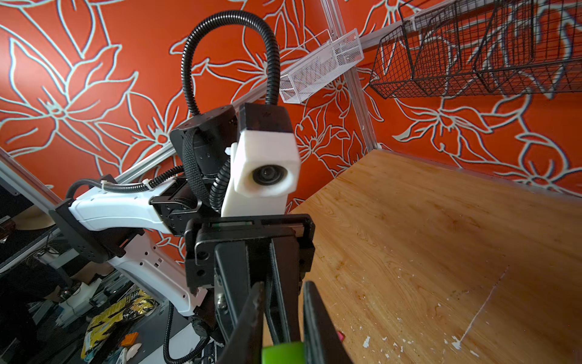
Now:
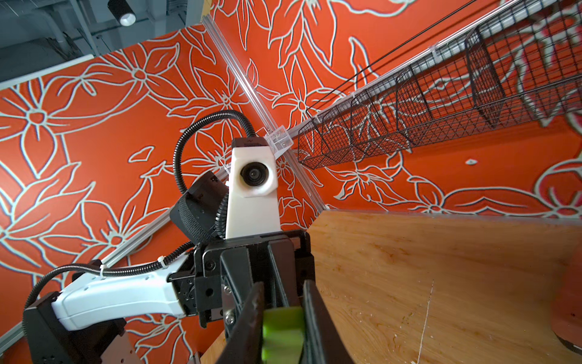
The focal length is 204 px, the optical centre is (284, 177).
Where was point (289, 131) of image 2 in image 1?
[363, 39]
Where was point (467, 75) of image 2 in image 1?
out of view
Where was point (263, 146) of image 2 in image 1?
moved
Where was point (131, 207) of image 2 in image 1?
[175, 107]
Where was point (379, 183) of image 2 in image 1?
[467, 132]
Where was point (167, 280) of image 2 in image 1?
moved
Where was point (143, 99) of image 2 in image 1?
out of view
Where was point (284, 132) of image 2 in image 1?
[353, 40]
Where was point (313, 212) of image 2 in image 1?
[361, 148]
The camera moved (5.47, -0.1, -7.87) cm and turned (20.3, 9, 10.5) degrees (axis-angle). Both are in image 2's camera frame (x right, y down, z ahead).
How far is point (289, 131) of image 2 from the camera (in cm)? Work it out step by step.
In image 1: (363, 39)
Lens distortion: small, but non-square pixels can throw off triangulation
Depth by eye ≈ 84.0 cm
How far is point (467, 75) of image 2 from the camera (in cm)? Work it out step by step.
In image 1: out of view, so can't triangulate
Depth by eye ≈ 39.0 cm
